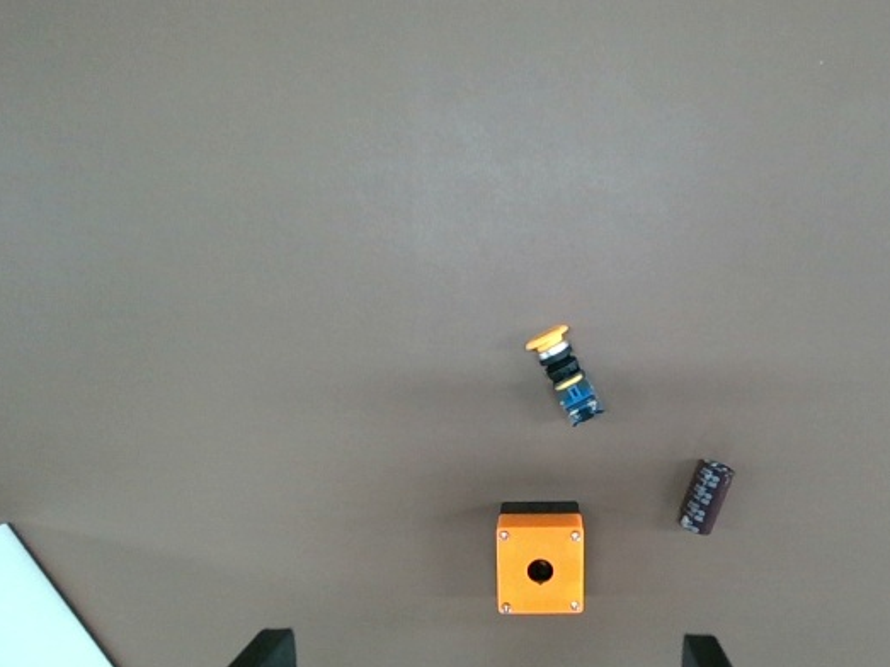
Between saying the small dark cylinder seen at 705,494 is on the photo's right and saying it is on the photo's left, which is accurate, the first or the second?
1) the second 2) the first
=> 2
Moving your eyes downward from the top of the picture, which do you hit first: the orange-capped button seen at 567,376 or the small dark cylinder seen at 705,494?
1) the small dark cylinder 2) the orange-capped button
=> 2
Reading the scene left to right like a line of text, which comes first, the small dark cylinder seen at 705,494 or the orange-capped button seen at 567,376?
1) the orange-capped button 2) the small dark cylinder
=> 1
